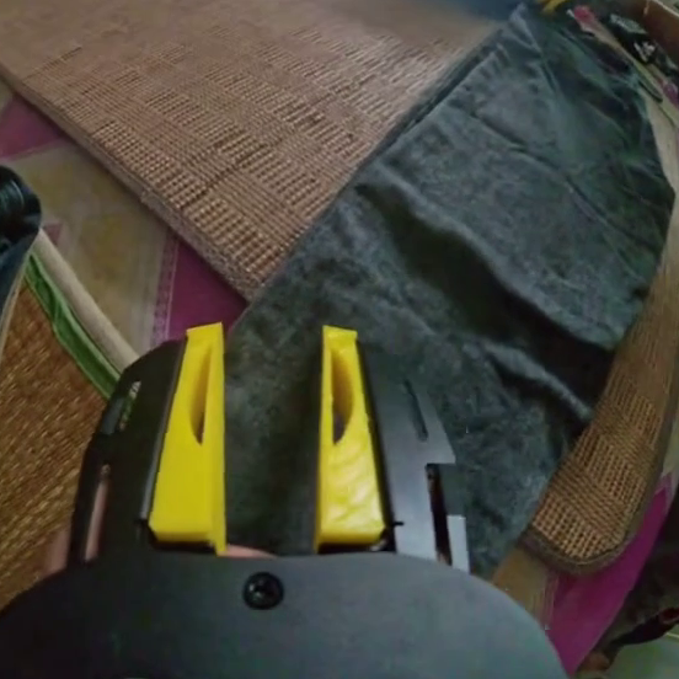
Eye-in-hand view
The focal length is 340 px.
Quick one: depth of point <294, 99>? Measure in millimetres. 293 mm
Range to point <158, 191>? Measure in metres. 0.236 m
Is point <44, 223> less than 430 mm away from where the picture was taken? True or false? true
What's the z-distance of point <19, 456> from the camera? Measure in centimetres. 15.8 cm
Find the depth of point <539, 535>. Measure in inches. 8.9 in
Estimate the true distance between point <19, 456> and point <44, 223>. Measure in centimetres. 20.3 cm
